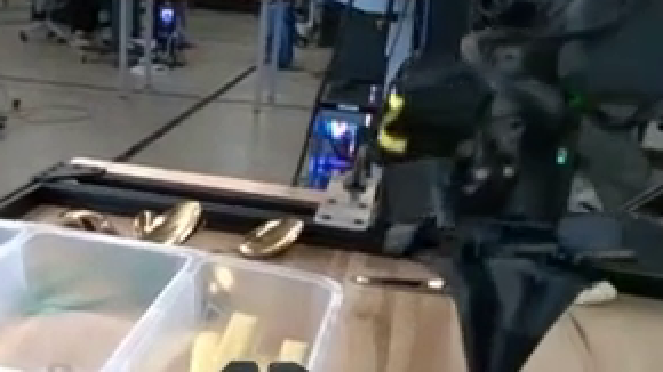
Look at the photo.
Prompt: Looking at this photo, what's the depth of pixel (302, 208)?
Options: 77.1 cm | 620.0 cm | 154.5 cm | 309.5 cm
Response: 77.1 cm

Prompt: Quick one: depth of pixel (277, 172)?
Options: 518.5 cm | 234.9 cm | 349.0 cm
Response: 349.0 cm

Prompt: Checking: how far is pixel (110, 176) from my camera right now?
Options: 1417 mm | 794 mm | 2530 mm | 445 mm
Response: 794 mm

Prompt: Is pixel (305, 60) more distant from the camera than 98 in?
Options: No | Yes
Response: Yes

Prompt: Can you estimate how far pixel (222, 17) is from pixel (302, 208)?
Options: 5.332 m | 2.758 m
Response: 5.332 m

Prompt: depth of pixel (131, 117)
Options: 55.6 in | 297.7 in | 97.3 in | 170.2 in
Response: 170.2 in

